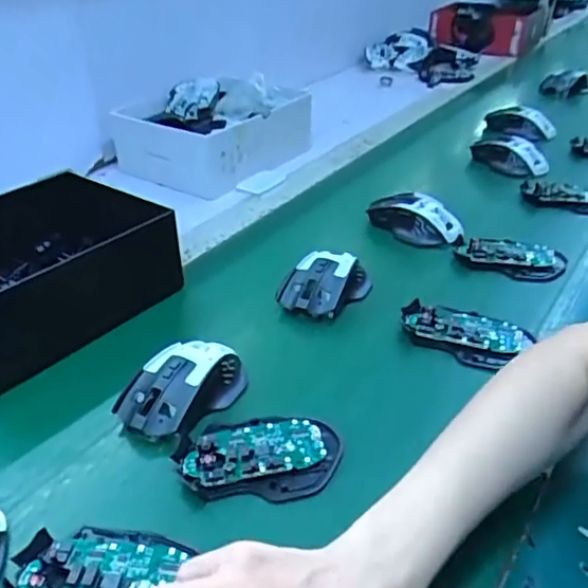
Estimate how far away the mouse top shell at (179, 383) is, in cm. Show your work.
Edge pixels: (121, 423), (238, 354)
Physical size: about 10.6 cm
Size in pixels = sqrt((238 - 121)^2 + (423 - 354)^2) = 136 px
Focal length: about 600 px
Depth = focal length * physical size / size in pixels = 600 * 10.6 / 136 = 46.8 cm
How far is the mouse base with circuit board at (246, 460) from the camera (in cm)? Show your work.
Edge pixels: (172, 456), (341, 456)
Physical size: about 12.0 cm
Size in pixels = 341 - 172 = 169 px
Depth = focal length * physical size / size in pixels = 600 * 12.0 / 169 = 42.6 cm
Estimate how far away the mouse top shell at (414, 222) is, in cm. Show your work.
Edge pixels: (369, 221), (460, 221)
Physical size: about 10.6 cm
Size in pixels = 460 - 369 = 91 px
Depth = focal length * physical size / size in pixels = 600 * 10.6 / 91 = 69.9 cm
